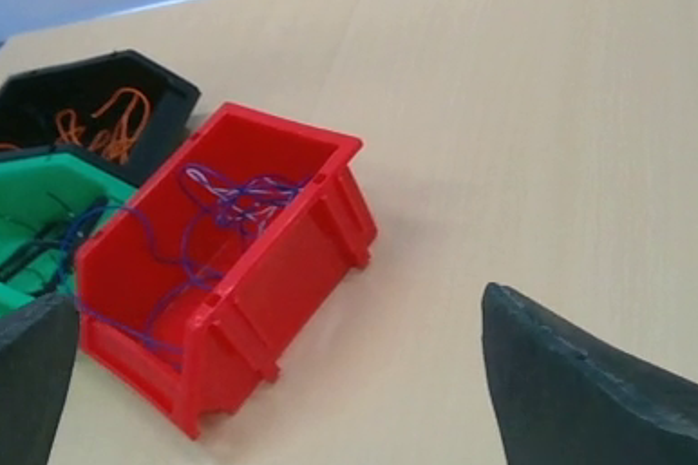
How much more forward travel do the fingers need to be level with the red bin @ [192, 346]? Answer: 3.9in
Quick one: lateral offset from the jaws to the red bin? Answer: left: 1.9in
